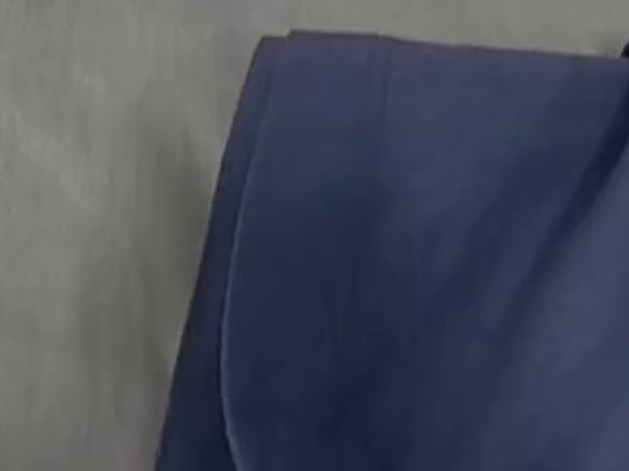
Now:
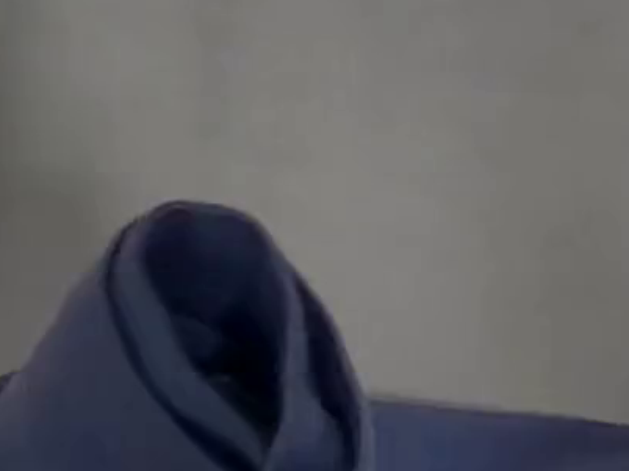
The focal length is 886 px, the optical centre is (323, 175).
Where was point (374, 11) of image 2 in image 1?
out of view
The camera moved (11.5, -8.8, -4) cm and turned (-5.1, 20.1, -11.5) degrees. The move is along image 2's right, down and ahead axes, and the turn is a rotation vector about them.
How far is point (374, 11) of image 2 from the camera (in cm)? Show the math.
Same point in image 1: out of view, so can't triangulate
Estimated depth ≈ 38.0 cm
